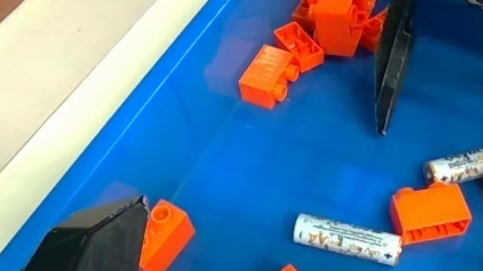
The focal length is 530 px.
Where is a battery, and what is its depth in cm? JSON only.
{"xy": [315, 232], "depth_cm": 22.1}
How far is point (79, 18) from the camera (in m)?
0.334
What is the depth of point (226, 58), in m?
0.252
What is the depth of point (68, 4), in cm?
34.3
